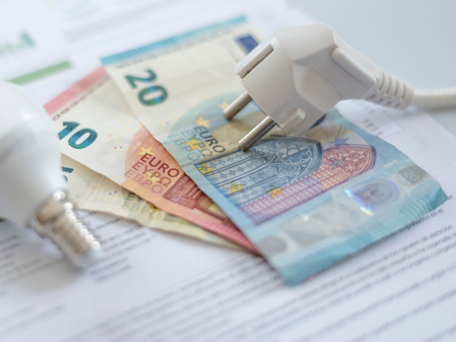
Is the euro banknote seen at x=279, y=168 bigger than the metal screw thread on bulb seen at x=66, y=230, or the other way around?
the euro banknote
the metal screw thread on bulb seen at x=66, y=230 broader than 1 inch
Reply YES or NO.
NO
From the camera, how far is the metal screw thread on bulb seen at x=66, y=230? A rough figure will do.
approx. 11 inches
